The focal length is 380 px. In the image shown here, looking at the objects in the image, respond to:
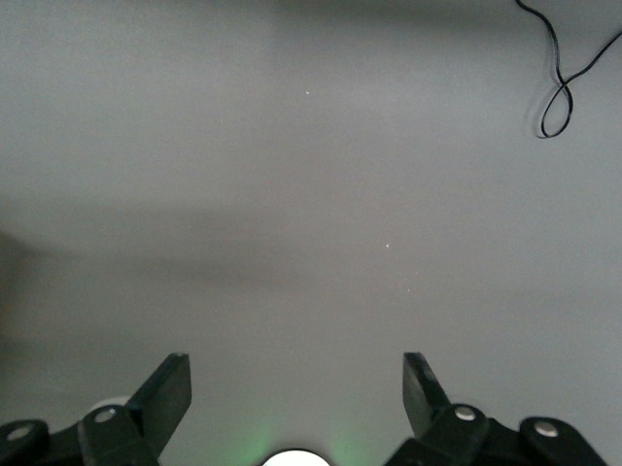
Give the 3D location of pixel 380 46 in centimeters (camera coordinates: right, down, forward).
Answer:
(9.1, -25.7, 51.0)

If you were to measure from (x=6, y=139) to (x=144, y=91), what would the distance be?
22.4cm

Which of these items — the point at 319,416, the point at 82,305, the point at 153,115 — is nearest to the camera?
the point at 153,115

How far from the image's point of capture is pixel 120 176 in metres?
0.565

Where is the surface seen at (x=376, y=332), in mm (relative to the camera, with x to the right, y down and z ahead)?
(107, 167, 640)

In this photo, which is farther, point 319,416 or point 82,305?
point 319,416

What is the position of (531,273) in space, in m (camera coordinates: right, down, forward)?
(0.353, 0.063, 0.606)

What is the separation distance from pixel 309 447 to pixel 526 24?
0.777m

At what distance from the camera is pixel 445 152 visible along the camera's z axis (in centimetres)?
55.1

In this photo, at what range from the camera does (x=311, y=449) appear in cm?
71.4

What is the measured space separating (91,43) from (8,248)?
0.354 m

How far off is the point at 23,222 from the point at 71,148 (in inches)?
5.98

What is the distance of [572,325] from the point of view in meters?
0.633

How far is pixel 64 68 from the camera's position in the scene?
0.522 m

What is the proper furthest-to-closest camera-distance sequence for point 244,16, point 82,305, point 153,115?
1. point 82,305
2. point 153,115
3. point 244,16

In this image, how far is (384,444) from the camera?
2.325ft

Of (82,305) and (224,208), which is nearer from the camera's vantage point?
(224,208)

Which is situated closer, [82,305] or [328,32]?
[328,32]

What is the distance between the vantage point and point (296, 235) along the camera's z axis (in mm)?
590

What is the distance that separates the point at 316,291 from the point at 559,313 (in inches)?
16.16

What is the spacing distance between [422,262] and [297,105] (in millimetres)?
309

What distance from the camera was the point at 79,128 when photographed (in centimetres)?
54.6

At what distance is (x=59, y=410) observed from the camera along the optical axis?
693mm
